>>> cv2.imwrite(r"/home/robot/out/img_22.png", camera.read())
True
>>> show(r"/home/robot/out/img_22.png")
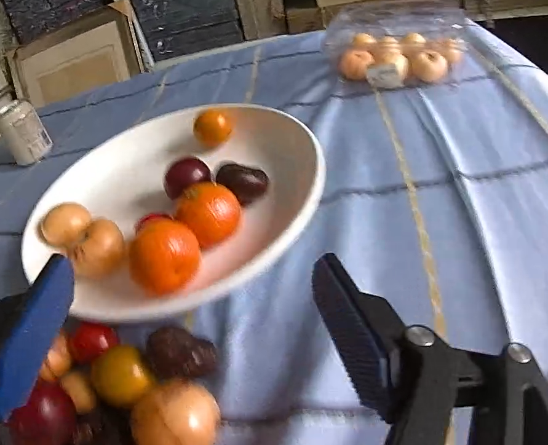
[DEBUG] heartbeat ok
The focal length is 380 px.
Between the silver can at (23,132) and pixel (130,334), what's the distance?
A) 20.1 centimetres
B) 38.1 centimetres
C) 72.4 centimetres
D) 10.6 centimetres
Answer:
B
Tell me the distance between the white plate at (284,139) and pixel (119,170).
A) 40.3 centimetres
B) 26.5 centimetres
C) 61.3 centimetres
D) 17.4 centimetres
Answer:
D
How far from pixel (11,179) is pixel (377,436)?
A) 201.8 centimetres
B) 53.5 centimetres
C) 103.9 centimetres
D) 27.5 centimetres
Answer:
B
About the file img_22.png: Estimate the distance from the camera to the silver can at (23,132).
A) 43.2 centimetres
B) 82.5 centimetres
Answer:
A
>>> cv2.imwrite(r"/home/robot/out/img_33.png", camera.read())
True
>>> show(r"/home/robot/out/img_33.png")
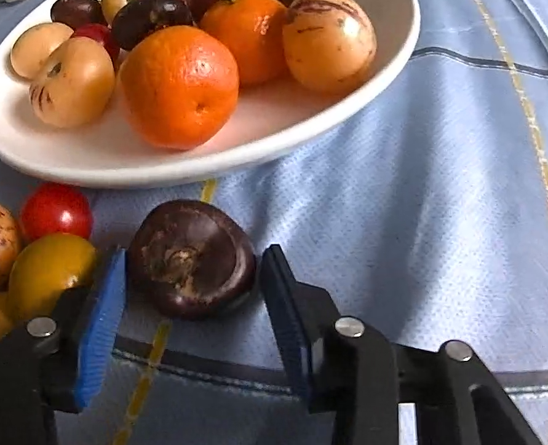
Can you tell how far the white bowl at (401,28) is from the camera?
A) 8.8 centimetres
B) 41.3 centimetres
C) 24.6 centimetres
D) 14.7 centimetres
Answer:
D
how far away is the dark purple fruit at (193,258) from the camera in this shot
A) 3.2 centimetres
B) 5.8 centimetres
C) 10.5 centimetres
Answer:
C
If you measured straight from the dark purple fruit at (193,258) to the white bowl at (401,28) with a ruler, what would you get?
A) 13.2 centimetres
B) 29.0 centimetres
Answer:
A
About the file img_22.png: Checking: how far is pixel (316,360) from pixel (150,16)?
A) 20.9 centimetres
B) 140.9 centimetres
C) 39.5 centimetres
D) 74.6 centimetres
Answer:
B
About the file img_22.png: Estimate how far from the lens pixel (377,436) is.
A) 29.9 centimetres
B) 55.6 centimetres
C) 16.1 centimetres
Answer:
C
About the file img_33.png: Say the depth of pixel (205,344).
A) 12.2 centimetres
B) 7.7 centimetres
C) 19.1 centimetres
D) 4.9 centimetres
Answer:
A
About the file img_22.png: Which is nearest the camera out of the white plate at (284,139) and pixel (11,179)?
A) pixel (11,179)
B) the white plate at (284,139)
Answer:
B
